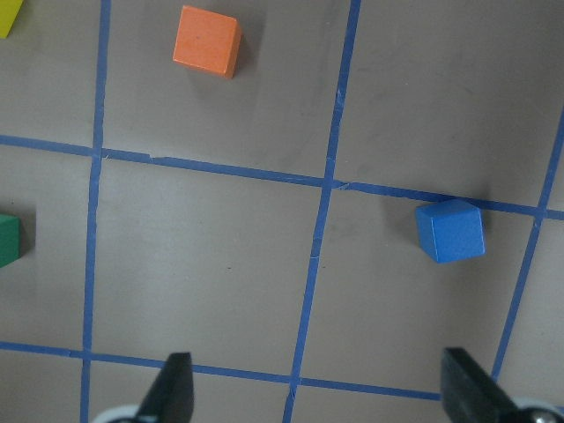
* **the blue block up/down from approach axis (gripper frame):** 2 cm up.
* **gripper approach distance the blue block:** 24 cm.
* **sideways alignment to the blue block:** 15 cm right.
